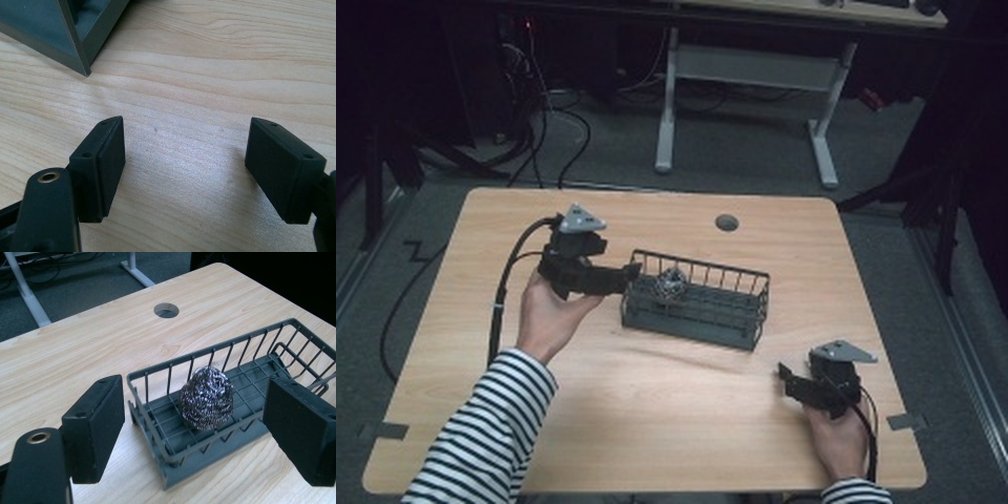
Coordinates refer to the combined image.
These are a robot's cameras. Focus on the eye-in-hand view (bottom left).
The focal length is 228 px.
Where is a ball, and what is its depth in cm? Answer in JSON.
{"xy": [207, 397], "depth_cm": 21.1}
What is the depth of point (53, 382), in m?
0.324
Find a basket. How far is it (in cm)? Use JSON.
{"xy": [244, 337], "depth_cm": 26.5}
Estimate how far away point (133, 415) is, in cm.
27.8
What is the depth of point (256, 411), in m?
0.293
